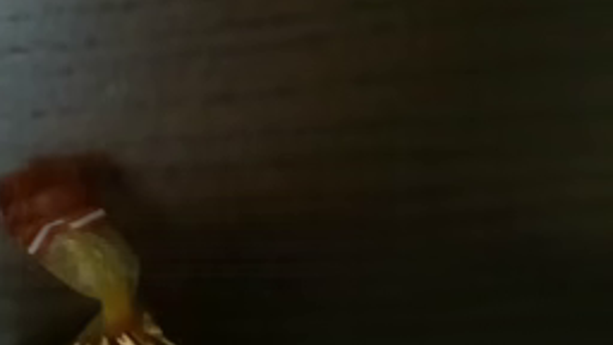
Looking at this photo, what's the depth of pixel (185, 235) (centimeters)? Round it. about 9 cm
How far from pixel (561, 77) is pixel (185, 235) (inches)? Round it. about 2 in
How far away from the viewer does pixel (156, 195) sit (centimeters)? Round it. about 9 cm
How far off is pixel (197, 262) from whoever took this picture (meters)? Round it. about 0.09 m
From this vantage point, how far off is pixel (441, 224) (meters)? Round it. about 0.10 m
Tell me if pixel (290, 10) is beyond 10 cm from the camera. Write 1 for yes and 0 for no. 0
